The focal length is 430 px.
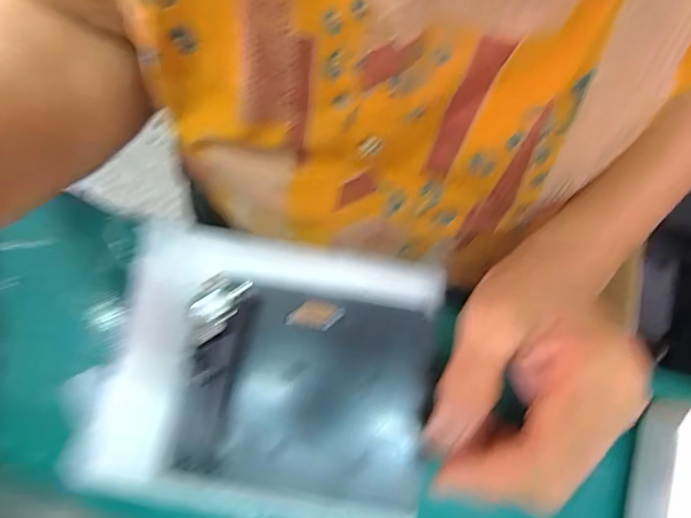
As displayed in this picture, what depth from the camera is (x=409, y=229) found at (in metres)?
0.275

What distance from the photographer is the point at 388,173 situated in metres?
0.245

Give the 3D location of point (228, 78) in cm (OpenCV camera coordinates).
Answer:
(-5.8, -9.0, 21.5)

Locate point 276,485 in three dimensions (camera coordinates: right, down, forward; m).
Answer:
(-0.036, 0.120, 0.226)

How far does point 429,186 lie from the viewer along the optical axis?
0.803 ft

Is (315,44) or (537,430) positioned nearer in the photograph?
(537,430)

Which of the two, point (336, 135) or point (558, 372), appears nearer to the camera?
point (558, 372)

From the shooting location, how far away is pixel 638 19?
0.520ft

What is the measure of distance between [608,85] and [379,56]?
97 millimetres

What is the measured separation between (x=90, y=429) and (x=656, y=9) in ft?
1.047

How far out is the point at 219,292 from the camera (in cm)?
23.2

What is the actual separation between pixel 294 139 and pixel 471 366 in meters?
0.151

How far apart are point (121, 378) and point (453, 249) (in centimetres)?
21.7

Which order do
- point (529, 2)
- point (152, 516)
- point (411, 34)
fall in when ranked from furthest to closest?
point (152, 516), point (411, 34), point (529, 2)

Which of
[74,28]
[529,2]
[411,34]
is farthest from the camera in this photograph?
[74,28]

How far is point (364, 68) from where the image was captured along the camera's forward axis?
0.638 ft

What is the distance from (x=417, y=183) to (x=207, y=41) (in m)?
0.129

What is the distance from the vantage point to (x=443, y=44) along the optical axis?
0.176 m

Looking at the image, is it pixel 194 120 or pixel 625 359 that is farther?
pixel 194 120

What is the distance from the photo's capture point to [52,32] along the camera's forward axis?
0.231 meters

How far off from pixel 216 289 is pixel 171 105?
108 mm

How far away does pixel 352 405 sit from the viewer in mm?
238

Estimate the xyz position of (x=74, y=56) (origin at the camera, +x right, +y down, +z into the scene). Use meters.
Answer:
(-0.149, -0.111, 0.239)
